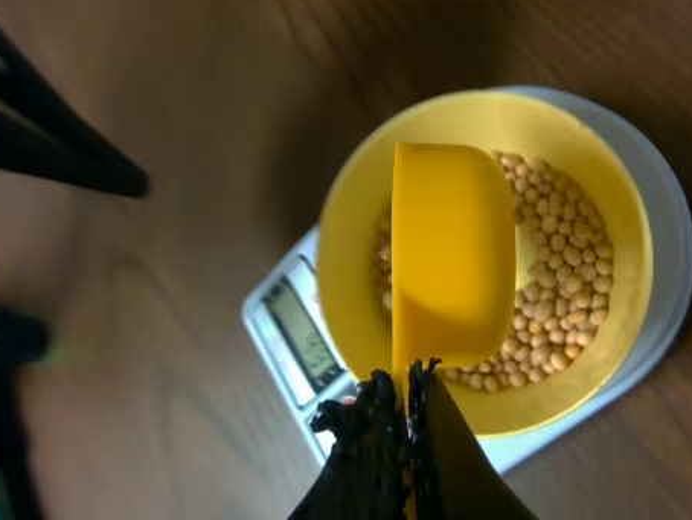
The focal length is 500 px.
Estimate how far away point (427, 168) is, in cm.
12.9
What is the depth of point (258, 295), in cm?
29.1
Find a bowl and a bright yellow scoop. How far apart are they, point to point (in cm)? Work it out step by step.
Bowl: pixel (493, 121), depth: about 18.2 cm
Bright yellow scoop: pixel (451, 194), depth: about 12.6 cm
Gap in the image plane: about 3.9 cm
Depth gap = 18.2 - 12.6 = 5.6 cm
Distance = sqrt(gap in the image plane^2 + depth gap^2) = sqrt(3.9^2 + 5.6^2) = 6.8 cm
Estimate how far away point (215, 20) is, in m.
0.364
